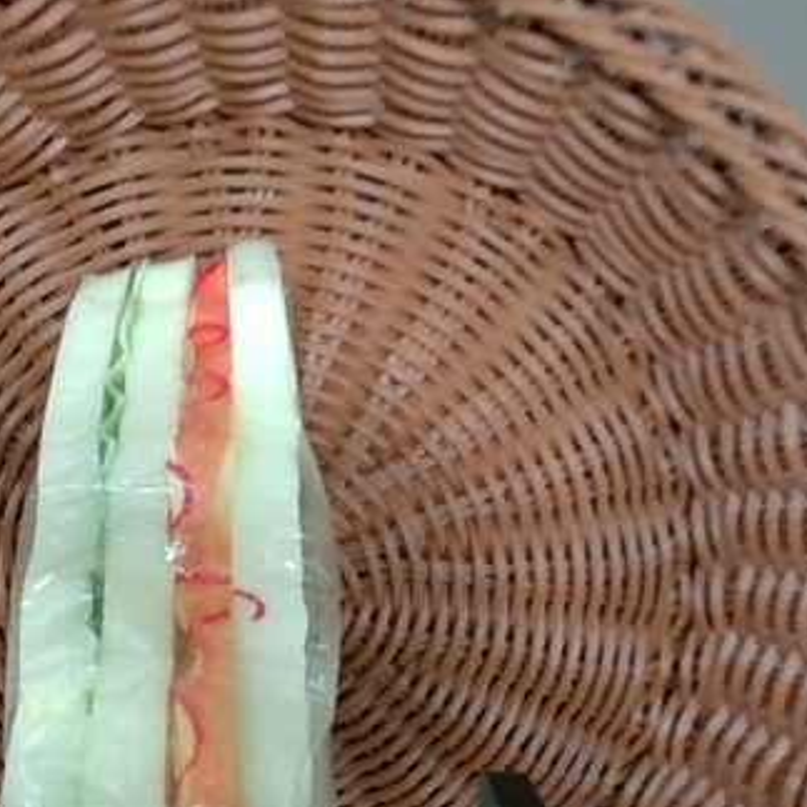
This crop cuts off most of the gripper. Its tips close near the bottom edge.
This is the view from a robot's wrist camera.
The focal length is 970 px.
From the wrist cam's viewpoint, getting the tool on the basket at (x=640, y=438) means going up.
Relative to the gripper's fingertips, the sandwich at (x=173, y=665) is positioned 0.003m left, 0.024m up and 0.007m back.
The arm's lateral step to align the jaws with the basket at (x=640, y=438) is 0.102m right.
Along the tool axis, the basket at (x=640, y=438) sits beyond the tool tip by 0.079m.
